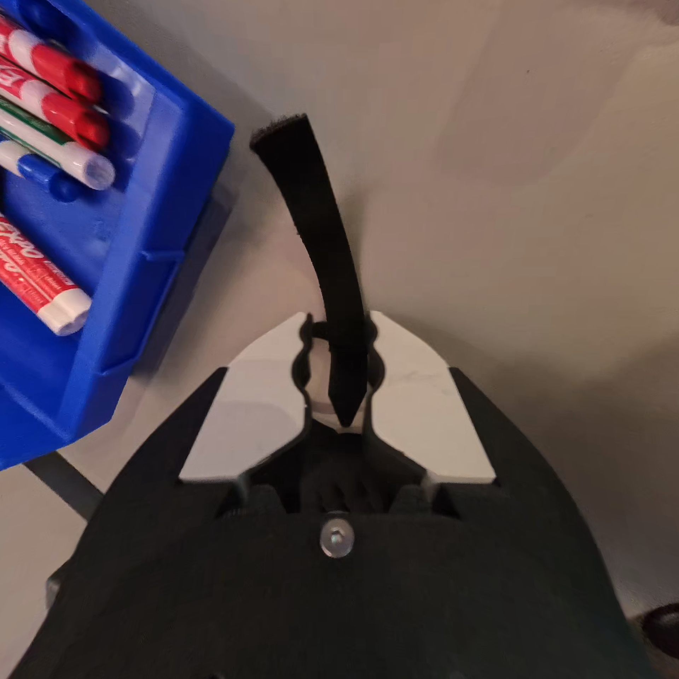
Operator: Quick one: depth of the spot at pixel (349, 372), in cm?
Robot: 16.5 centimetres
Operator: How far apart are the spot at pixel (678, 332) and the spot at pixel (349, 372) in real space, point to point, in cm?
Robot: 14.8 centimetres
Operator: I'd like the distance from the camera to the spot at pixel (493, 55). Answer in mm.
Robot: 112 millimetres
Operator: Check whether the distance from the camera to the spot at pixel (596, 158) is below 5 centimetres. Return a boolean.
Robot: false
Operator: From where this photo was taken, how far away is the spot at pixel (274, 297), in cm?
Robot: 16.8 centimetres
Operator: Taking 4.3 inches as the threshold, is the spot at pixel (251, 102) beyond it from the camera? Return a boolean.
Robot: true
